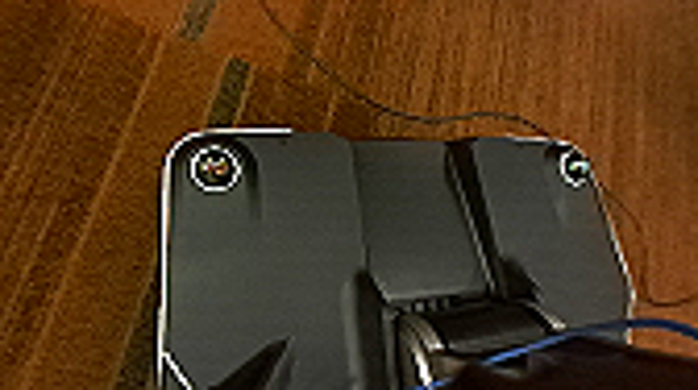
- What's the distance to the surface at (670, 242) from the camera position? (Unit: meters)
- Looks like 1.028 m.
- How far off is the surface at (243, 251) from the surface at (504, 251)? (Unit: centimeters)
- Somewhere around 34.5 cm.
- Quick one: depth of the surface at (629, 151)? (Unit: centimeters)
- Somewhere near 106.1 cm.
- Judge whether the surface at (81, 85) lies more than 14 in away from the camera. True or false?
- True.
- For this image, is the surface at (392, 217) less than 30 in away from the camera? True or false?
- True.
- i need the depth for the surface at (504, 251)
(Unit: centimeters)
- It's about 51.7 cm away.
